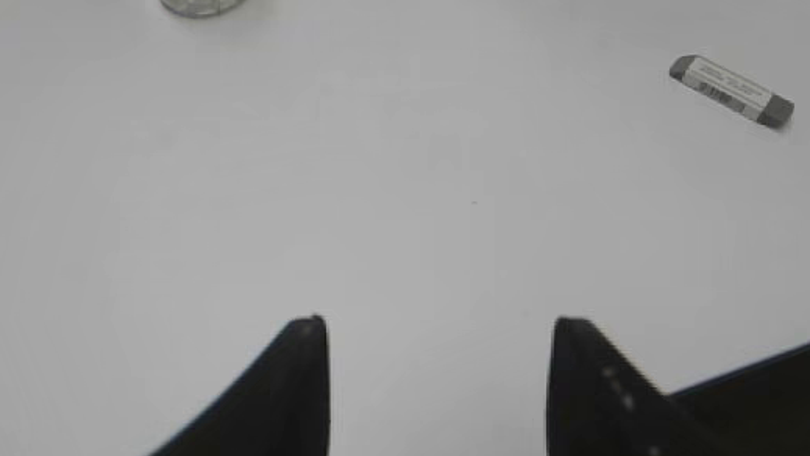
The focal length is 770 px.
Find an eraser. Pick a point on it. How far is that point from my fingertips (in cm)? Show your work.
Where the fingertips would meet: pixel (435, 369), depth ≈ 12.0 cm
Eraser: pixel (695, 71), depth ≈ 42.0 cm
Forward = object depth − fingertip depth = 42.0 − 12.0 = 30.0 cm
Right of the fingertips ≈ 14.7 cm
Down from the fingertips ≈ -8.4 cm
Straight-line distance = √(forward² + right² + down²) = √(30.0² + 14.7² + (-8.4)²) = 34.4 cm
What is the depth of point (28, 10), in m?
0.461
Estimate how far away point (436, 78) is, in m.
0.430
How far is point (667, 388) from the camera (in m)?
0.336
